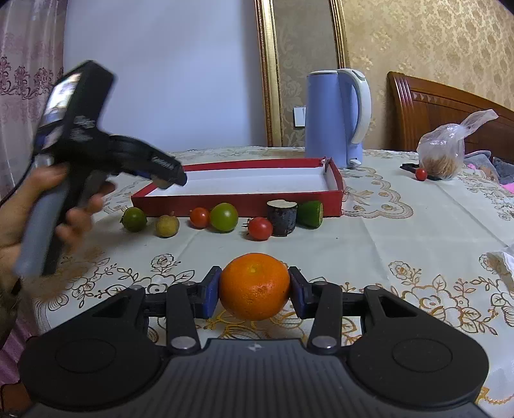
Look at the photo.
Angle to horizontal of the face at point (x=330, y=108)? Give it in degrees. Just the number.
84

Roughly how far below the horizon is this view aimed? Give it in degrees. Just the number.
24

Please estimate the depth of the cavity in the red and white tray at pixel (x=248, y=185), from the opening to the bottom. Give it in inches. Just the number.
1.3

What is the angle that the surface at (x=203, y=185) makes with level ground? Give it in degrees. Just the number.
0

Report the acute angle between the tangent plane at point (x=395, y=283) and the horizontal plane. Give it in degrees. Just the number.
0

